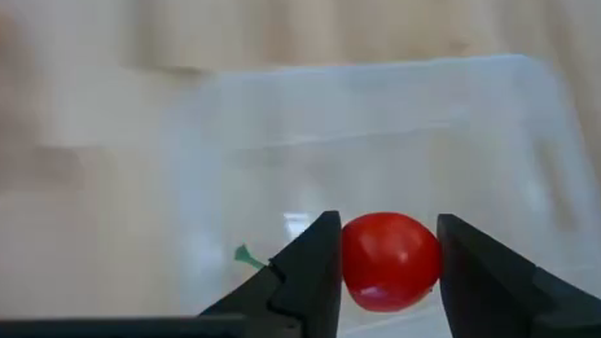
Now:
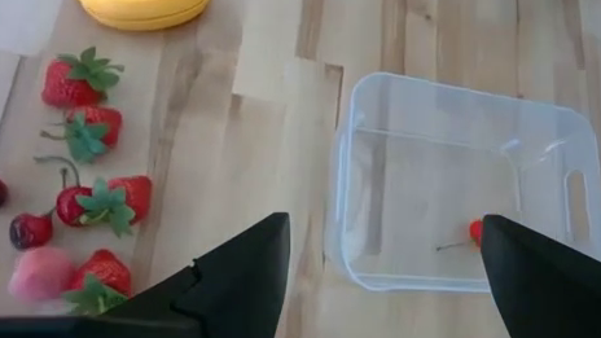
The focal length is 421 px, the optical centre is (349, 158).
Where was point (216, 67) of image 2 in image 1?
[13, 115]
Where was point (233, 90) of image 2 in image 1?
[46, 140]
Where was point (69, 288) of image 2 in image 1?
out of view
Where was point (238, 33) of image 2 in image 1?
[38, 56]
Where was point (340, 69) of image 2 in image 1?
[199, 70]
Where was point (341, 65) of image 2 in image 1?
[200, 64]
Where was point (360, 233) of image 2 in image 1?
hidden
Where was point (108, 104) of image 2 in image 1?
out of view
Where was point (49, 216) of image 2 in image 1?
out of view
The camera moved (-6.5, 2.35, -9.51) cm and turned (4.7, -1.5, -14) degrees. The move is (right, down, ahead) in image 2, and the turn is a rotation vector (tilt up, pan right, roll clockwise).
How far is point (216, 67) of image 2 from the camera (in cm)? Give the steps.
In image 1: (13, 115)
Lens distortion: small
With the camera's turn undone = (13, 115) rotated by (-4.7, 1.5, 14) degrees = (50, 74)
Parallax in x = 50 − 216 = -166 px
Pixels from centre = 50 − 349 = -299 px
Depth = (focal length × move right − pixels from centre × move ahead) / parallax = (421 × (-6.5) − (-299) × (-9.51)) / (-166) = (-2736.5 − 2843.49) / (-166) = -5579.99 / (-166) = 33.6 cm
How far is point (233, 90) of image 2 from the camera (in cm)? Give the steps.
In image 1: (46, 140)
Lens distortion: small
With the camera's turn undone = (46, 140) rotated by (-4.7, 1.5, 14) degrees = (73, 105)
Parallax in x = 73 − 233 = -160 px
Pixels from centre = 73 − 349 = -276 px
Depth = (focal length × move right − pixels from centre × move ahead) / parallax = (421 × (-6.5) − (-276) × (-9.51)) / (-160) = (-2736.5 − 2624.76) / (-160) = -5361.26 / (-160) = 33.5 cm
